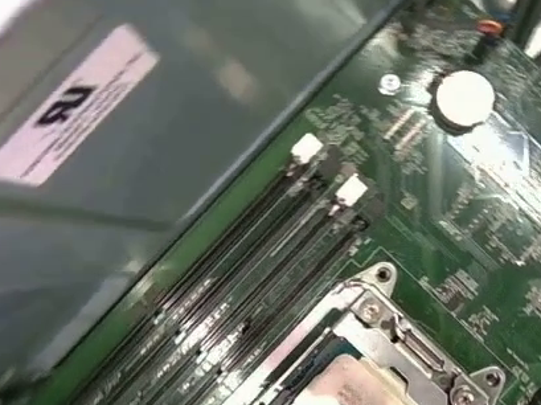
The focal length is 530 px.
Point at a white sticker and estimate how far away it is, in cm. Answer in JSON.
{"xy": [74, 110], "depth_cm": 8.0}
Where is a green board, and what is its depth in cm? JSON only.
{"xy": [488, 205], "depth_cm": 19.4}
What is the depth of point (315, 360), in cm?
18.6
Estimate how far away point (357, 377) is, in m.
0.18
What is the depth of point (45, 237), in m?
0.11
